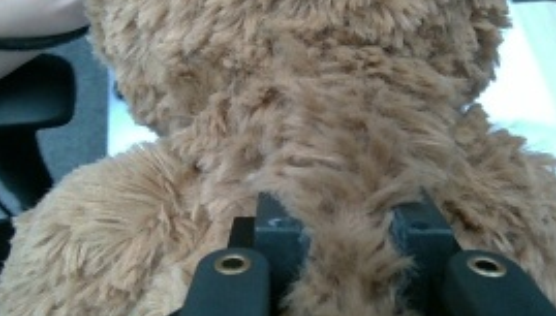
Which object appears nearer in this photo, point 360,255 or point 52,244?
point 360,255

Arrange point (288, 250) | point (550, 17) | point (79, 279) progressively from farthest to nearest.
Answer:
point (550, 17) > point (79, 279) > point (288, 250)

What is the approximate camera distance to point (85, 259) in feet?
0.38

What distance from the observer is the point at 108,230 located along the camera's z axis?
0.12m

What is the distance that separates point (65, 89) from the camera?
46.7 centimetres

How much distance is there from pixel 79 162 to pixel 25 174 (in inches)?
24.77

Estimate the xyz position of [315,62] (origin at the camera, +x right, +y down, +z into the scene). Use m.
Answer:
(0.009, -0.022, 0.106)

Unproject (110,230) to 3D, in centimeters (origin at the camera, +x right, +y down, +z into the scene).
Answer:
(-4.5, 1.9, 12.1)

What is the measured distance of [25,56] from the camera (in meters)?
0.44

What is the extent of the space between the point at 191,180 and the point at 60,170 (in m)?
1.17

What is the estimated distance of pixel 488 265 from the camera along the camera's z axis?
7.5cm

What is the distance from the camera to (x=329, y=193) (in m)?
0.09

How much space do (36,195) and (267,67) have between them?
24.87 inches

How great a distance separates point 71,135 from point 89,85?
15.8cm

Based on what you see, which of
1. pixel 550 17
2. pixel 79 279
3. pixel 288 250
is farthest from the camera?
pixel 550 17

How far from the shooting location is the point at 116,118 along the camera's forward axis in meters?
0.49

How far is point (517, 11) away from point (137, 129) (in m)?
0.50

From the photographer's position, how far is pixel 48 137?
1.21 metres

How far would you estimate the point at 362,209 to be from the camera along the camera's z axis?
8.9 cm

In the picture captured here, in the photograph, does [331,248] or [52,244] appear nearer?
[331,248]

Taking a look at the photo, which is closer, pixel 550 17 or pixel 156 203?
pixel 156 203

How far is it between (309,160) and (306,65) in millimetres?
25

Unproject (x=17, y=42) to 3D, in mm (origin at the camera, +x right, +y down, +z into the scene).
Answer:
(-238, -106, 416)
